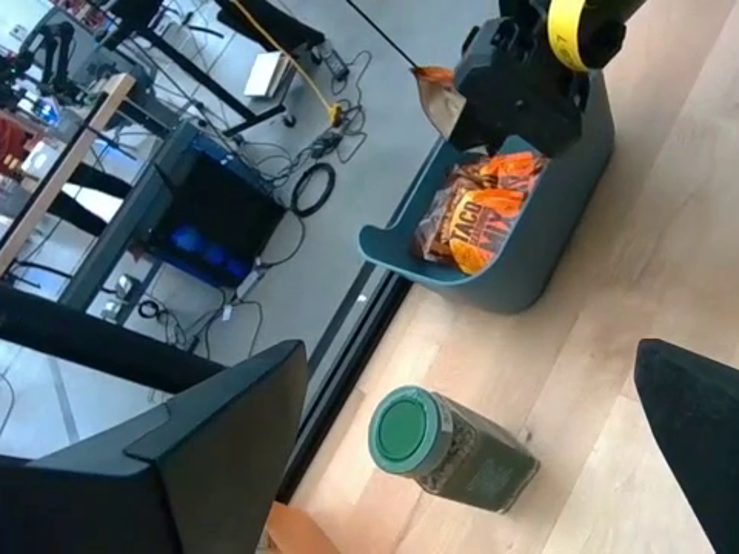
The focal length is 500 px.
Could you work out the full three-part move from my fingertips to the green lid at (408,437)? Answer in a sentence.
It needs 1.7 centimetres to the left, 10.2 centimetres down and 11.0 centimetres forward.

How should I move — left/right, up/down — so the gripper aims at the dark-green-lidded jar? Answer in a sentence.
That's 0.1 centimetres to the left and 10.2 centimetres down.

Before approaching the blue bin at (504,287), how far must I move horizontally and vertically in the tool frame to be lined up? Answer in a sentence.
The sideways and vertical offset from the gripper's axis to the blue bin at (504,287) is 4.4 centimetres to the right and 6.0 centimetres down.

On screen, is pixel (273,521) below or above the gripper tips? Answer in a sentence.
Pixel (273,521) appears below the gripper tips in the 2D image.

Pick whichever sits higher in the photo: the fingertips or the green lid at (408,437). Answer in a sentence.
In the photo, the fingertips appear higher than the green lid at (408,437).

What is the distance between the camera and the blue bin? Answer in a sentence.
The blue bin sits about 33.0 centimetres away.

